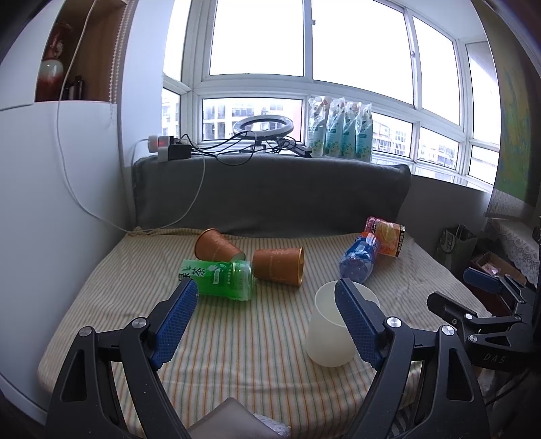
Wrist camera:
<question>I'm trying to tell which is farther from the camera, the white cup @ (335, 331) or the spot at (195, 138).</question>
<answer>The spot at (195, 138).</answer>
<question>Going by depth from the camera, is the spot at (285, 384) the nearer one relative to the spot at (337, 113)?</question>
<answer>Yes.</answer>
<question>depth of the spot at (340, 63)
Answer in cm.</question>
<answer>103.9 centimeters.</answer>
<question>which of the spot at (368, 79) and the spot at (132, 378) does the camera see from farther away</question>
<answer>The spot at (368, 79).</answer>
